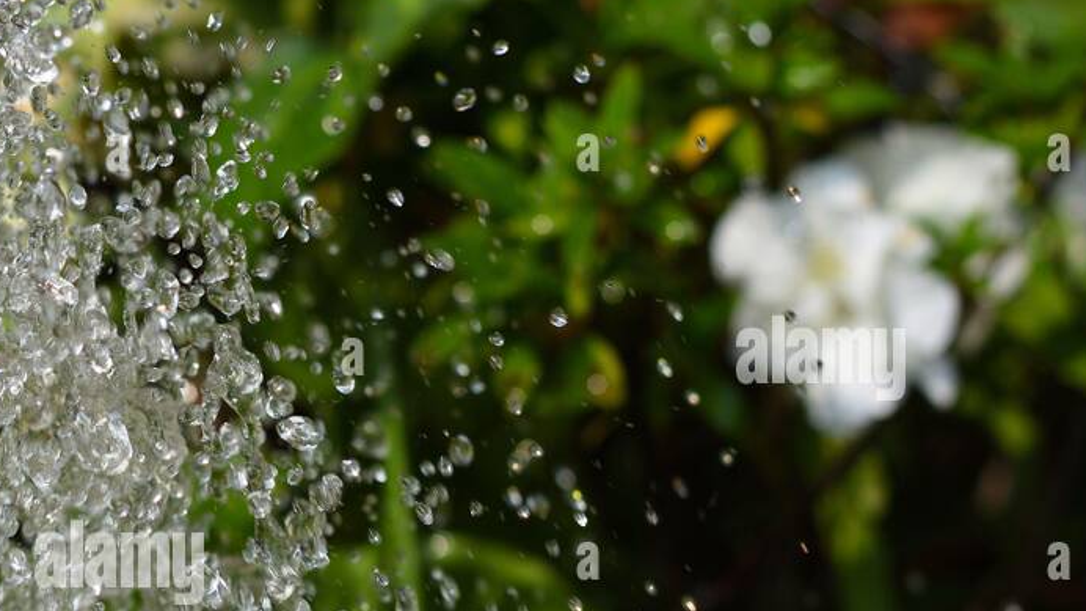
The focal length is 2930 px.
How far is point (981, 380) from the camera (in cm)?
65.5
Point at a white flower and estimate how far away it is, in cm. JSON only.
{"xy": [868, 261], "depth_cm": 62.1}
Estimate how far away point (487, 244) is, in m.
0.59
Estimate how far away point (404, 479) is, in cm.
56.7
